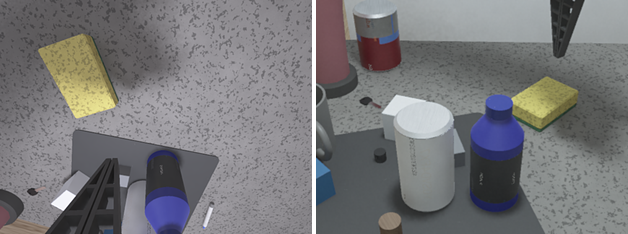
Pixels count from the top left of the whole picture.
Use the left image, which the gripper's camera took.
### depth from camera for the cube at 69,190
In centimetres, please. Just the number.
25.4

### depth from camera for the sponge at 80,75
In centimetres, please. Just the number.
19.7

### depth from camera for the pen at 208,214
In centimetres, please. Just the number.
34.6

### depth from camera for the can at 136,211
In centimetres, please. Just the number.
24.3

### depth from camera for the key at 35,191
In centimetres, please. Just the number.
31.2

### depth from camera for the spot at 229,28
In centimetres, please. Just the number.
20.6

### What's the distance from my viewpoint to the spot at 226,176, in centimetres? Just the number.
31.3

